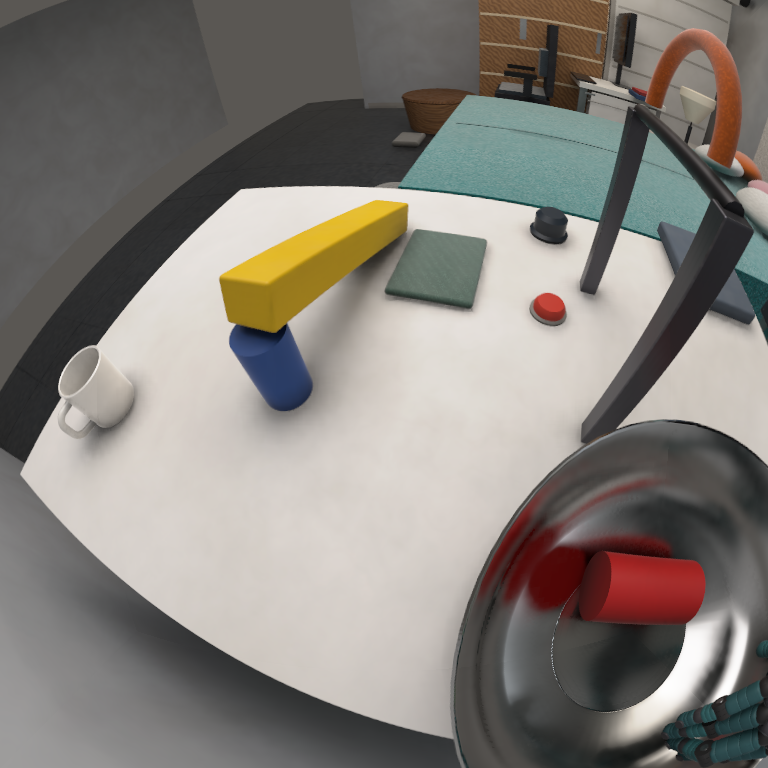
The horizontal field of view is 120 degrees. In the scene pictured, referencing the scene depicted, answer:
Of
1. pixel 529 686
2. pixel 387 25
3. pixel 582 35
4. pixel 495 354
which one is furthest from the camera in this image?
pixel 387 25

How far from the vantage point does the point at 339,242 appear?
36.9 centimetres

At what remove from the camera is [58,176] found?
2261 mm

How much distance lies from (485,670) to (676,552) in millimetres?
216

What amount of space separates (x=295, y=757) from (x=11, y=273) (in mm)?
4275

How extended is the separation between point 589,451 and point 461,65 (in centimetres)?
449.1

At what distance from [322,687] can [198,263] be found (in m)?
0.668

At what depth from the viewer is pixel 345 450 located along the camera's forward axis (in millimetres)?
364

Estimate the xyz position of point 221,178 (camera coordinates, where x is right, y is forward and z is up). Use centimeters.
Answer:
(-150.6, 278.9, 190.5)

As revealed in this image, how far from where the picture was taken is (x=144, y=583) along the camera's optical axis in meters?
0.291

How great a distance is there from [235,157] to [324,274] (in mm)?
3868

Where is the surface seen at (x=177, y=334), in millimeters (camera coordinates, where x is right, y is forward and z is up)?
(-313, 490, 75)

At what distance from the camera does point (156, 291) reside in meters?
0.565

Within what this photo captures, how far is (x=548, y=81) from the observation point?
1.884m

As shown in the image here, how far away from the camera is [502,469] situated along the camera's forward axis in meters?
0.336

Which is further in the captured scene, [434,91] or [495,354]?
[434,91]

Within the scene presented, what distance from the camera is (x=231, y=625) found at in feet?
0.886

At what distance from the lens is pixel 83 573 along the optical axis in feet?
1.907

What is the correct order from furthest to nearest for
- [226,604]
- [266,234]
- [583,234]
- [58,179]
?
[58,179] > [266,234] > [583,234] > [226,604]

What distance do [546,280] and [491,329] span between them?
0.452ft

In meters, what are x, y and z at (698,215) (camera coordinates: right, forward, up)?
(1.141, 0.876, 0.611)

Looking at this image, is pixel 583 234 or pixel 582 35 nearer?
pixel 583 234

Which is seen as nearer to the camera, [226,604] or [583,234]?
[226,604]
